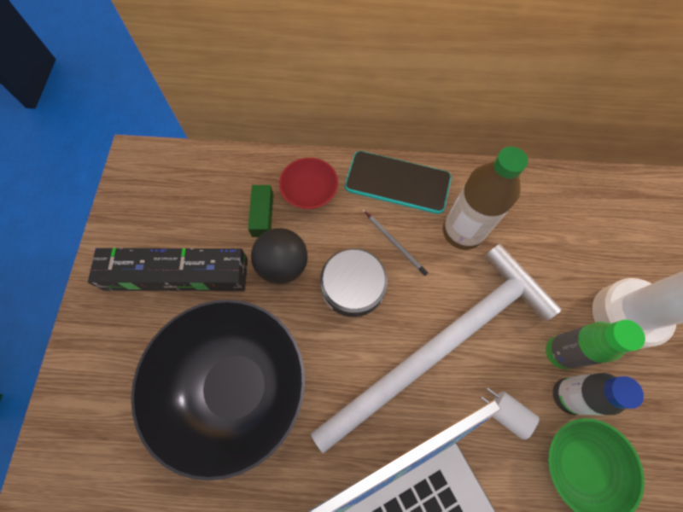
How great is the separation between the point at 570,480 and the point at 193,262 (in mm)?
509

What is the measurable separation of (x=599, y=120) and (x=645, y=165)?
22.3 cm

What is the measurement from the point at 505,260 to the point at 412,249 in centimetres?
12.0

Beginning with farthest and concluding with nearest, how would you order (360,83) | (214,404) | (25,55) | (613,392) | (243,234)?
(25,55)
(360,83)
(243,234)
(214,404)
(613,392)

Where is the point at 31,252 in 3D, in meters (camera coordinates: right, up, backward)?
(-1.135, 0.014, -1.480)

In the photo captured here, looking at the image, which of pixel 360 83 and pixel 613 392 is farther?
pixel 360 83

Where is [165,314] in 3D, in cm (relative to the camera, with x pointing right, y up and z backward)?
(-22.8, -7.6, -52.3)

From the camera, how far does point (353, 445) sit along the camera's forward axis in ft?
1.540

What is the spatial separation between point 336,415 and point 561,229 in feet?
1.306

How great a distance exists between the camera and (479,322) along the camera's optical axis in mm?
498

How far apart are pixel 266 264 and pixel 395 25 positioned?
42.6 centimetres

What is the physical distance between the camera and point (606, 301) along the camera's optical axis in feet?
1.641

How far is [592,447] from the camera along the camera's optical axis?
467 millimetres

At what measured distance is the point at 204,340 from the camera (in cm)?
49.1

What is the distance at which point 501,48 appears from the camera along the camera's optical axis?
648 mm

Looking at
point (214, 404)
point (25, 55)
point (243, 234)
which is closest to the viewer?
point (214, 404)

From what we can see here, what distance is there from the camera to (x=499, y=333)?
0.517 metres

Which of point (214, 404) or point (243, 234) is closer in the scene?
point (214, 404)

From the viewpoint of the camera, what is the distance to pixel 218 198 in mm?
584

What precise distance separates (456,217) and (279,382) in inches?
11.67

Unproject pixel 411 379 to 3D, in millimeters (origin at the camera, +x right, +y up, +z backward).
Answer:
(83, -145, -476)

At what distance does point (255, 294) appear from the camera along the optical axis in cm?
53.3

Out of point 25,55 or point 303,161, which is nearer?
point 303,161
